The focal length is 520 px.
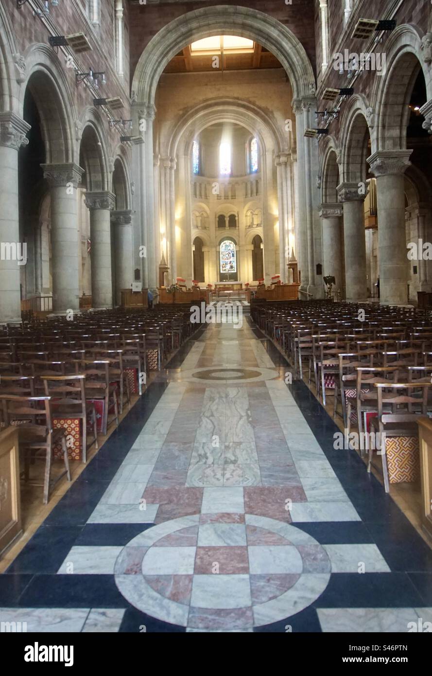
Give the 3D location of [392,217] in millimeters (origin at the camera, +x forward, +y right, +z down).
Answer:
(16328, 5603, -3809)

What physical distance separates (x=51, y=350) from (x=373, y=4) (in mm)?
15399

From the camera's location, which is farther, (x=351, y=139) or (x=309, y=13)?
(x=309, y=13)

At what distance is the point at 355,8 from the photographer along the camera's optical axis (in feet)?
59.4

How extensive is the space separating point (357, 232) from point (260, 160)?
2555cm

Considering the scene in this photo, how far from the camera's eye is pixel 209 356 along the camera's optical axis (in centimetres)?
1346

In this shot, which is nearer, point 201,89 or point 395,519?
point 395,519

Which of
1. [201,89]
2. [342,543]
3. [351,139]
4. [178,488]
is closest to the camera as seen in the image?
[342,543]

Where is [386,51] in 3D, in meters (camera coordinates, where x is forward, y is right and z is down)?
(14.68, 4.84, -8.16)

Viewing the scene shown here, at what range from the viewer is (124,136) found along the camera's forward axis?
973 inches

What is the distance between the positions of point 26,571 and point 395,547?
2392mm

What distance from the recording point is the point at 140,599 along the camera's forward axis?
9.42ft

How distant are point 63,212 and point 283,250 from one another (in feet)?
78.4

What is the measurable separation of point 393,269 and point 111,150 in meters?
13.6

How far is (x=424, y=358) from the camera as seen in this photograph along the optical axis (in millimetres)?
5914

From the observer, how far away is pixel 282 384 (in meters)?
9.23

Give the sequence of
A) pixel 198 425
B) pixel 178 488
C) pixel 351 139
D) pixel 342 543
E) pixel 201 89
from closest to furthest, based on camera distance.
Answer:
1. pixel 342 543
2. pixel 178 488
3. pixel 198 425
4. pixel 351 139
5. pixel 201 89

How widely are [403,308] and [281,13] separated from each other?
19343 mm

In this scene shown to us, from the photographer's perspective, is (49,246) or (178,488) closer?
(178,488)

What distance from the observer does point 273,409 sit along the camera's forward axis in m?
7.41

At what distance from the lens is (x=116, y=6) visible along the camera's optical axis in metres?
24.8

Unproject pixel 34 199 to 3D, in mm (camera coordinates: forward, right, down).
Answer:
(25281, -8913, -6780)

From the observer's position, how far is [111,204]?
22.4 meters
